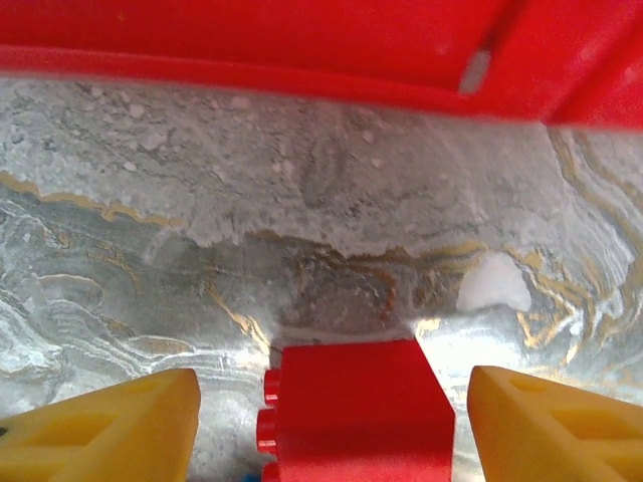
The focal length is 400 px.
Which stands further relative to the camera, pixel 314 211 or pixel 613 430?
pixel 314 211

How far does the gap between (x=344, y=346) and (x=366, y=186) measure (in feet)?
0.147

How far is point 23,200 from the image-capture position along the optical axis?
3.83 inches

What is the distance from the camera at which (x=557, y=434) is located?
0.061 meters

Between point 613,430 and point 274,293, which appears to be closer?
point 613,430

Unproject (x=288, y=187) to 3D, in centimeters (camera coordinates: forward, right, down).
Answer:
(9.9, -0.9, -1.4)

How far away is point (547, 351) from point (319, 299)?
6.9 centimetres

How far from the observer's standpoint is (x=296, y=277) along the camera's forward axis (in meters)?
0.106

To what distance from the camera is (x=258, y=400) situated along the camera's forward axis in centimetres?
11.6

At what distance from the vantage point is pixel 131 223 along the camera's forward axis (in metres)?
0.100

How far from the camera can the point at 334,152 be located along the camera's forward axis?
0.098 m

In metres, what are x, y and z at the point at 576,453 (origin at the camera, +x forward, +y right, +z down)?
(0.056, 0.036, 0.030)

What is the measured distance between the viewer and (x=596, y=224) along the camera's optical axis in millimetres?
105

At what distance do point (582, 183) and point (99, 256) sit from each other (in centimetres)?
12.8

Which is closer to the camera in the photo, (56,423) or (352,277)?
(56,423)

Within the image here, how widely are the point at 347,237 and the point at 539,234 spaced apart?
5.2 cm

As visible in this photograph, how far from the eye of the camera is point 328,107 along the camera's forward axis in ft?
0.311

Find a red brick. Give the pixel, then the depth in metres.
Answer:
(353, 412), 0.084 metres
